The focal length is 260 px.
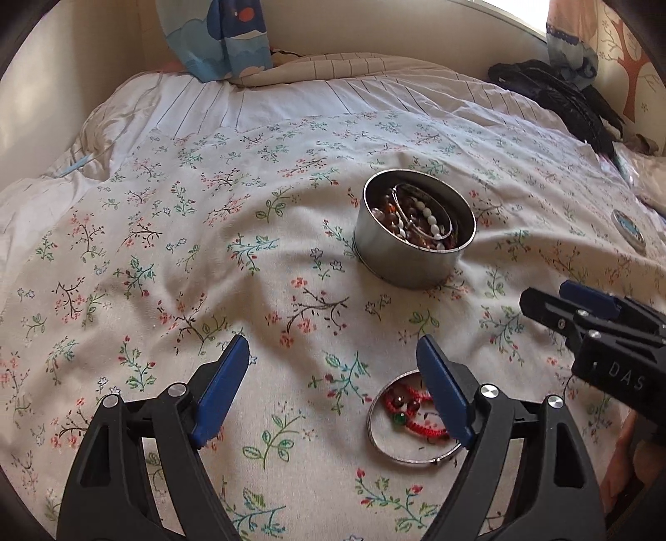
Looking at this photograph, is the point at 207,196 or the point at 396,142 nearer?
the point at 207,196

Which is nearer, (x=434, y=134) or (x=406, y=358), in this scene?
(x=406, y=358)

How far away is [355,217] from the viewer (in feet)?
0.794

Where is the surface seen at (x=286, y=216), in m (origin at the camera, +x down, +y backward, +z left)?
(-0.050, -0.228, 0.040)

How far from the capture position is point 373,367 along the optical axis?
0.152 meters

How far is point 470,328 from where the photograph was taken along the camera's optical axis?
16.3 centimetres

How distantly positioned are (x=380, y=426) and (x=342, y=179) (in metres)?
0.220

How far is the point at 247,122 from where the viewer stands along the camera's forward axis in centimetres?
45.9

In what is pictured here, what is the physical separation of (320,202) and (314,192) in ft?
0.040

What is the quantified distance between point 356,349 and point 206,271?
0.455 ft

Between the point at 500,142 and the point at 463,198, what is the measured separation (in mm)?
297

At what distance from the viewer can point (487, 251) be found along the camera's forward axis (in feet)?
0.693

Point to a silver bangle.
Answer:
(410, 420)

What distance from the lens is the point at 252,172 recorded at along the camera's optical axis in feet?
0.962

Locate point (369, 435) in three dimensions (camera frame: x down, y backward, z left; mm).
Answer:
(94, -124, -22)

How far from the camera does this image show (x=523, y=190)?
0.239 meters

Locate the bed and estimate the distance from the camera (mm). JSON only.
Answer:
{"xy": [167, 258], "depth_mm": 219}

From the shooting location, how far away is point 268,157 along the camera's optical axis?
0.322 metres

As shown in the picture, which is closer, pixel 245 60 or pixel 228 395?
pixel 228 395
